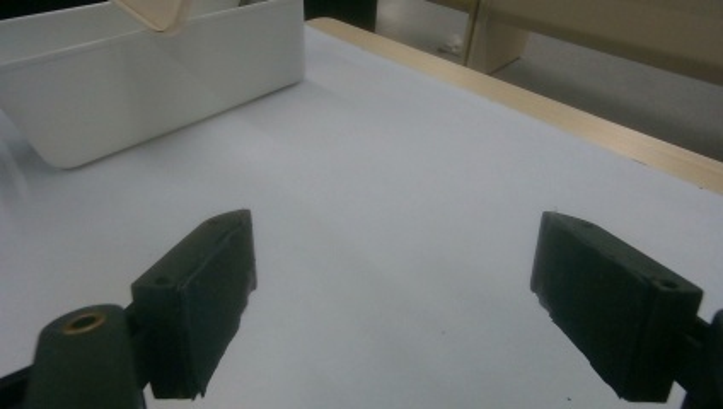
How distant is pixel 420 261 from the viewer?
249mm

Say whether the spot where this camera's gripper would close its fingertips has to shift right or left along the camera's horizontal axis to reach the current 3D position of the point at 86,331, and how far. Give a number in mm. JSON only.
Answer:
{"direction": "left", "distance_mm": 52}

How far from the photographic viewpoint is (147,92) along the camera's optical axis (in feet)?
1.03

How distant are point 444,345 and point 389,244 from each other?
7.8cm

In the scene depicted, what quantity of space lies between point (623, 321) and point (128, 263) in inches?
10.58

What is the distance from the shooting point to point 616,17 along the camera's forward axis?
1333mm

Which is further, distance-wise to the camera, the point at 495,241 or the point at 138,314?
the point at 495,241

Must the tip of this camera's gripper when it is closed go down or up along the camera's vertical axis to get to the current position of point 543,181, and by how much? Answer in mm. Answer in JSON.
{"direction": "up", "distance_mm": 25}

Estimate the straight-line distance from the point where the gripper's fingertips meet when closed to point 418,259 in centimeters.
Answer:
14.4

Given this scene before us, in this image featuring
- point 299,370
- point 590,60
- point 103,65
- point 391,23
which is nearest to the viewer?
point 299,370

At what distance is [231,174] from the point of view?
0.31m

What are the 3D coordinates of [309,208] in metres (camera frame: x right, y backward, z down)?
(-0.040, -0.284, 0.004)

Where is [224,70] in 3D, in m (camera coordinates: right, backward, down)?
(-0.130, -0.351, -0.127)

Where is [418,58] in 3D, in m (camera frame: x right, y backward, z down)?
(0.084, -0.544, -0.213)

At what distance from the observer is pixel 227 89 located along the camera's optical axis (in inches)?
14.32

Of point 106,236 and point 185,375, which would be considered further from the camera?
point 106,236

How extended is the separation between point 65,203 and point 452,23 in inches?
105.35

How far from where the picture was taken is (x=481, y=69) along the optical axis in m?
1.90

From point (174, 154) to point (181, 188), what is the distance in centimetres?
5.0

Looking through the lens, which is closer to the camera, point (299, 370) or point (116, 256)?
point (299, 370)

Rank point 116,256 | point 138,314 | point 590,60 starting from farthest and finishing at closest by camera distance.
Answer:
point 590,60, point 116,256, point 138,314

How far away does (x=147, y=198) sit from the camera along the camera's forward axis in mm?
288

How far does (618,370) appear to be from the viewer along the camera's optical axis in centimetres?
7.1

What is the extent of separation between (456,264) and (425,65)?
36.5 cm

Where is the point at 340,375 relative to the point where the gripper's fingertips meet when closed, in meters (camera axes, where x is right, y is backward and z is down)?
(-0.020, -0.082, 0.084)

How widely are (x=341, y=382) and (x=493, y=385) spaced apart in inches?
3.10

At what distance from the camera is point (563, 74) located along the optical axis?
79.55 inches
